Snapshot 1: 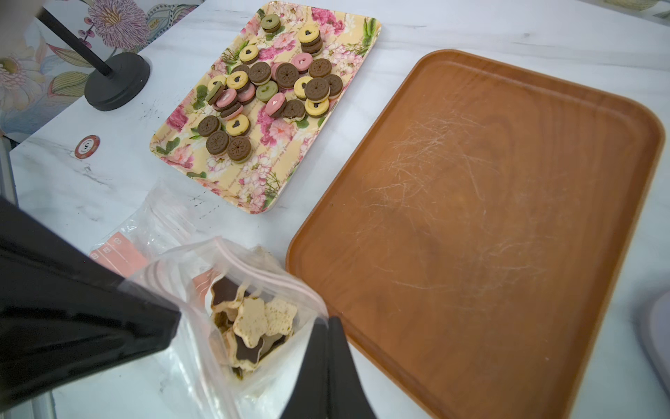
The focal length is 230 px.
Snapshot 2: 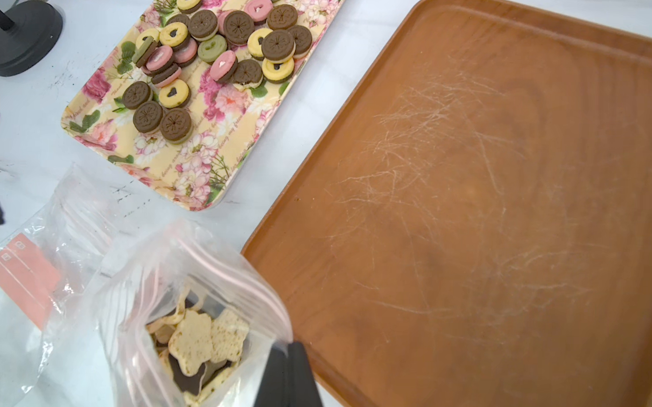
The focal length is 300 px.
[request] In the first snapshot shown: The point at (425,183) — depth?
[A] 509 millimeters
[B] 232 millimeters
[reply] B
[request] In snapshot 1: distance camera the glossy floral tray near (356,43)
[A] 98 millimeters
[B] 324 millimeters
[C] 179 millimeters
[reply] B
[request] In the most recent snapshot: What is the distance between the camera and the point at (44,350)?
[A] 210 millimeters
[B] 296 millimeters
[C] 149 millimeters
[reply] A
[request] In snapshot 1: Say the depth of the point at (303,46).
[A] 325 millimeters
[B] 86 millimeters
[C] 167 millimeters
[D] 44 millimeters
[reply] A
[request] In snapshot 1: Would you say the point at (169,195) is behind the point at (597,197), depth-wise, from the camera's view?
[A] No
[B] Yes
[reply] B
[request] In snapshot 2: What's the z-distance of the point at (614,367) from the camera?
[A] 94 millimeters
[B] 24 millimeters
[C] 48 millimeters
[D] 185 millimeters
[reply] D
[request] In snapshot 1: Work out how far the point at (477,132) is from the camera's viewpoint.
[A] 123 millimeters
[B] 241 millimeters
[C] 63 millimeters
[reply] B
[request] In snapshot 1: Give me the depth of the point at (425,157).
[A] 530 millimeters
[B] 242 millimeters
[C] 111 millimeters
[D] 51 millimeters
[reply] B
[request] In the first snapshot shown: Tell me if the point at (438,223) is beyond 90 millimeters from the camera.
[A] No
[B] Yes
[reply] B
